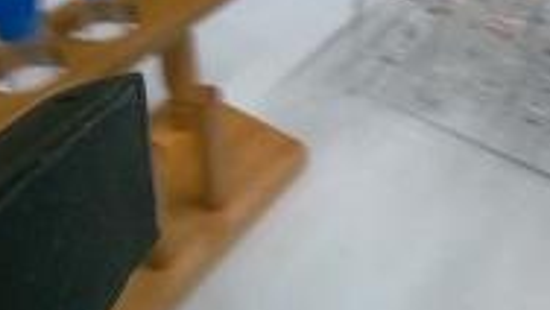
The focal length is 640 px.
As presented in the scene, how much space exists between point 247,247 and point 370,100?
0.324ft

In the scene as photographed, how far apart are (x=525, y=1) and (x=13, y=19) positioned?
190mm

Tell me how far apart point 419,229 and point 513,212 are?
1.68 inches

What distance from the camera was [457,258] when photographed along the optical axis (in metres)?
0.250

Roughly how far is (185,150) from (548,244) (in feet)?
0.505

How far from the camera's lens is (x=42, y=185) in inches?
2.81

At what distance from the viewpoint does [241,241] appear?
260 millimetres

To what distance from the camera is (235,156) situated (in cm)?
26.9

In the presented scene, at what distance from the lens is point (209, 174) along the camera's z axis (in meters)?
0.235

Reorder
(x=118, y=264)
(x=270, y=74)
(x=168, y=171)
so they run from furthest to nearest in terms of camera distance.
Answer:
1. (x=270, y=74)
2. (x=168, y=171)
3. (x=118, y=264)

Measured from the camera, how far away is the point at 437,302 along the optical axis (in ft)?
0.780

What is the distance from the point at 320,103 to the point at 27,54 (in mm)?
153

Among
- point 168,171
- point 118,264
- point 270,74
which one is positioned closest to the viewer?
point 118,264

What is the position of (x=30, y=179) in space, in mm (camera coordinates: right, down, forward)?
(-24, 2, 70)

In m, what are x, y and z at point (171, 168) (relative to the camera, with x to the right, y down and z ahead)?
(-0.040, 0.004, 0.266)

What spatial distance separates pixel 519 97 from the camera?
28.1 centimetres

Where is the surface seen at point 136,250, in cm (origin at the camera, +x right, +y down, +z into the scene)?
(-1.8, 1.2, 9.3)

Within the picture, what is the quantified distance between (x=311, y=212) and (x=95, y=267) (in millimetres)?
189

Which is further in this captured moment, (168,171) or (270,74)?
(270,74)

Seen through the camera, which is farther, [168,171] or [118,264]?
[168,171]

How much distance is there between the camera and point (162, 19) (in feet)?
0.711

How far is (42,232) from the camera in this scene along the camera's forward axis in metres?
0.072
